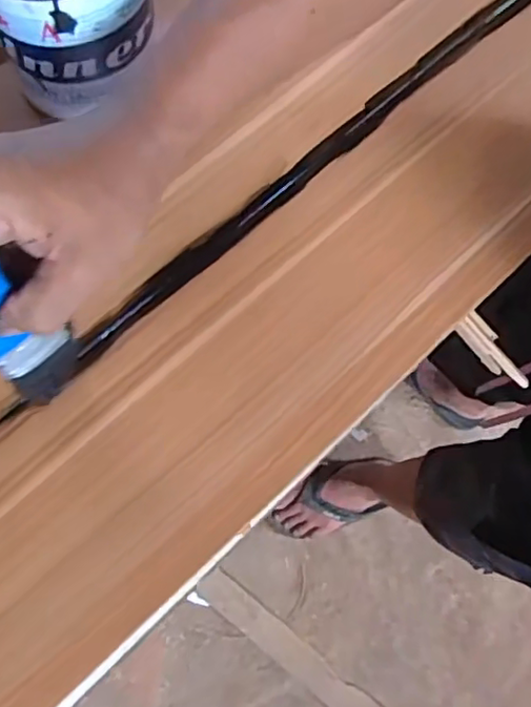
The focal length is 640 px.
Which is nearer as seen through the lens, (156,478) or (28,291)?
(28,291)

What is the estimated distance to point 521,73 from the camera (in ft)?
1.65

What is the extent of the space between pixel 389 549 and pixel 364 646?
19.9cm

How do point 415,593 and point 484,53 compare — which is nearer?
point 484,53

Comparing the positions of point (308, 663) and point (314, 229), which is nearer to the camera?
point (314, 229)

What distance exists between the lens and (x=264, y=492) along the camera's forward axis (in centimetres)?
40.7

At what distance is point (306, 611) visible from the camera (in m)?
1.37

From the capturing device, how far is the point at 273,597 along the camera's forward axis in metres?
1.37

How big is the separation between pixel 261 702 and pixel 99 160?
129.9 cm

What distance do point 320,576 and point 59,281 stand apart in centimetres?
120.6

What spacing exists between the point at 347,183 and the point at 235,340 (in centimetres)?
14.4

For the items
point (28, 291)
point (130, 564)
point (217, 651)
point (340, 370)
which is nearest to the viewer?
point (28, 291)

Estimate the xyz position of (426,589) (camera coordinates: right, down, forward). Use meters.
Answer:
(0.328, 0.485, 1.392)

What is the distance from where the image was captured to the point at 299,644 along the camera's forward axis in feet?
4.42

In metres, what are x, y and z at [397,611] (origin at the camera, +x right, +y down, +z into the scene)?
(0.269, 0.531, 1.392)

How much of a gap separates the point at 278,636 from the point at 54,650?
106.5 centimetres

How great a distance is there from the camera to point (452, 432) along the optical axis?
1453mm

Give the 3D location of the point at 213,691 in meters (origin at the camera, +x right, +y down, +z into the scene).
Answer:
(-0.106, 0.666, 1.314)

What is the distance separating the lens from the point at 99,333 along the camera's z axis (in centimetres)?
42.1

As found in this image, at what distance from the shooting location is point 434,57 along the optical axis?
1.622 ft

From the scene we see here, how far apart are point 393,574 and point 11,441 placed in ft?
3.75

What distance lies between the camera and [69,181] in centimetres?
27.0

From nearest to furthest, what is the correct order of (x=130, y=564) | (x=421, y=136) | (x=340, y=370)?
(x=130, y=564)
(x=340, y=370)
(x=421, y=136)
